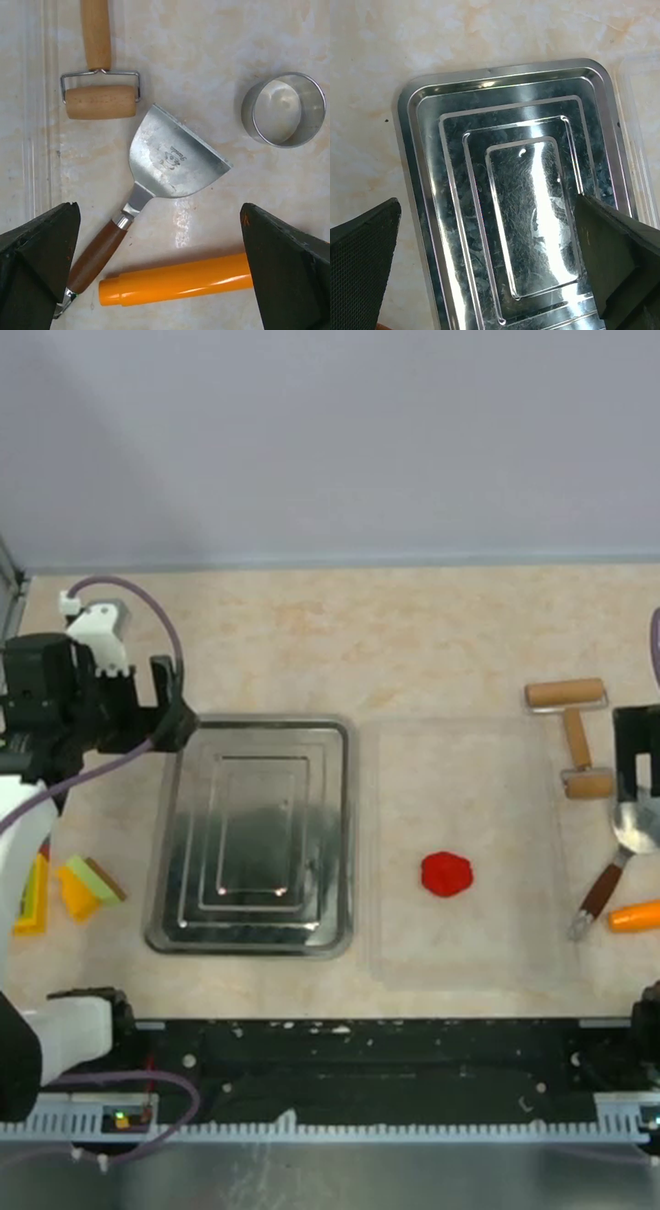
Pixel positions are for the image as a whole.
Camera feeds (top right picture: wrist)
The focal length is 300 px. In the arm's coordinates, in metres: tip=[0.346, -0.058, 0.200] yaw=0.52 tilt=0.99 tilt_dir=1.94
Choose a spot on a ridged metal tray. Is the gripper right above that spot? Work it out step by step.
Ridged metal tray: pixel (408, 137)
Spot straight below the gripper: (455, 200)
Offset right in the picture ≈ -0.052 m
Offset up in the picture ≈ 0.067 m
Picture right, in the arm's axes = (cos(yaw), sin(yaw)) = (cos(0.52), sin(0.52)) = (0.868, 0.497)
Picture up, in the arm's axes = (-sin(yaw), cos(yaw)) = (-0.497, 0.868)
Move = offset right × picture right + offset up × picture up = -0.052 × (0.868, 0.497) + 0.067 × (-0.497, 0.868) = (-0.078, 0.032) m
Target = tip + move = (0.346, -0.058) + (-0.078, 0.032) = (0.268, -0.026) m
Length of the move = √((-0.078)² + 0.032²) = 0.084 m
Lined up (within 0.02 m)? 0.084 ≥ 0.02, so no
